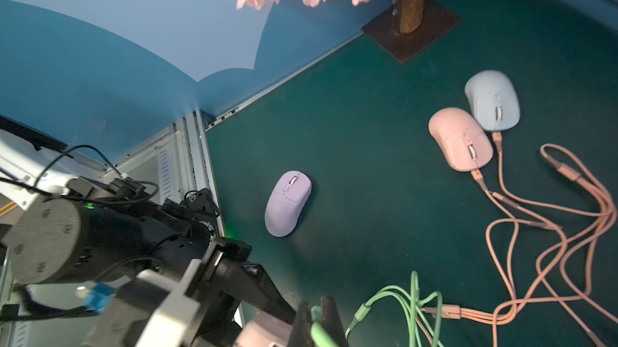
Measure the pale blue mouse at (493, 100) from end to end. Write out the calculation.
Physical span ≈ 10.0 cm
Opposite edges: (483, 71), (503, 130)
Span in pixels = √((503 - 483)² + (130 - 71)²) = 62 px
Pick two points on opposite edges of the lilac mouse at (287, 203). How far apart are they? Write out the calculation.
Physical span ≈ 6.0 cm
Opposite edges: (270, 196), (302, 210)
Span in pixels = √((302 - 270)² + (210 - 196)²) = 35 px
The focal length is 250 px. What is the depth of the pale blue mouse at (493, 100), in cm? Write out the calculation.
Distance from the camera = focal length × physical span / span in pixels = 250 × 10.0 / 62 = 40.3 cm
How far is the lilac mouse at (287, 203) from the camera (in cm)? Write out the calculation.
Distance from the camera = focal length × physical span / span in pixels = 250 × 6.0 / 35 = 42.9 cm
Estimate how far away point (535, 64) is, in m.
0.412
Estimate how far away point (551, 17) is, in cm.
43.6
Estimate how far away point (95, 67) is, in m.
0.466
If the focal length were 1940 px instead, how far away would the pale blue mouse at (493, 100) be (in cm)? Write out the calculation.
Distance from the camera = focal length × physical span / span in pixels = 1940 × 10.0 / 62 = 312.9 cm
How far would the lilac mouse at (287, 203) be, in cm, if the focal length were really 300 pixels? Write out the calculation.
Distance from the camera = focal length × physical span / span in pixels = 300 × 6.0 / 35 = 51.4 cm
